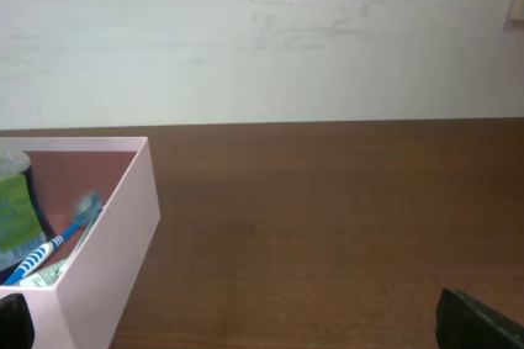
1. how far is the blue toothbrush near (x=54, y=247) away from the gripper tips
approx 0.311 m
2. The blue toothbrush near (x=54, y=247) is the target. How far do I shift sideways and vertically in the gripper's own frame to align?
0.155 m left; 0.145 m down
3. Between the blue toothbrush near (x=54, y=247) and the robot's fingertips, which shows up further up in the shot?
the blue toothbrush near (x=54, y=247)
